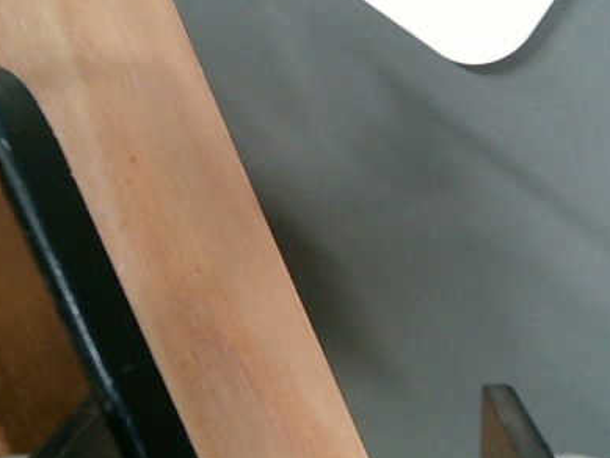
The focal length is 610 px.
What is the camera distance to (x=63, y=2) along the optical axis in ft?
0.584

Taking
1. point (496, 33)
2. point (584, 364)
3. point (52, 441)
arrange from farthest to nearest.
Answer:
point (584, 364)
point (496, 33)
point (52, 441)

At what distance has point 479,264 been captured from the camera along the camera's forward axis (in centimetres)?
37.2

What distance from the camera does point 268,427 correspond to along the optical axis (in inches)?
7.93

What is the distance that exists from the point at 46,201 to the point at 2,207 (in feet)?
0.126

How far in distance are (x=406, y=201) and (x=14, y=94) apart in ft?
0.951

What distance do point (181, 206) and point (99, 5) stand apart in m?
0.068

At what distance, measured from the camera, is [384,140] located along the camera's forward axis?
0.378 metres

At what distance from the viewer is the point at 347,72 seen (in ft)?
1.231

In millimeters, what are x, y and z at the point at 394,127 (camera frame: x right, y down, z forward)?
(56, -63, 371)

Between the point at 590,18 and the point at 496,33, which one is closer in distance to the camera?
the point at 590,18

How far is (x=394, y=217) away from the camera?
392 millimetres

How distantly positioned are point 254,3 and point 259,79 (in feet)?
0.163

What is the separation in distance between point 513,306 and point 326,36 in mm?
205

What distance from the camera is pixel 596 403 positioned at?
0.363m

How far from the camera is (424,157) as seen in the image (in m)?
0.368

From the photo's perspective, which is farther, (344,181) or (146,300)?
(344,181)

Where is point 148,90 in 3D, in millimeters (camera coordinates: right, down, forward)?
(-51, -45, 196)

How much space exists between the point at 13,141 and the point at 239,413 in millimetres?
112

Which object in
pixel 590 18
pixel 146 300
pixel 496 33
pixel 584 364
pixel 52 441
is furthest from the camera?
pixel 584 364

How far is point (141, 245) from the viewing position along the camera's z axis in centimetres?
18.1

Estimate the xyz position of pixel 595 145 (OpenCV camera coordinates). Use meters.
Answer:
(0.157, -0.045, 0.315)

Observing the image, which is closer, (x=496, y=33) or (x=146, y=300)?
(x=146, y=300)
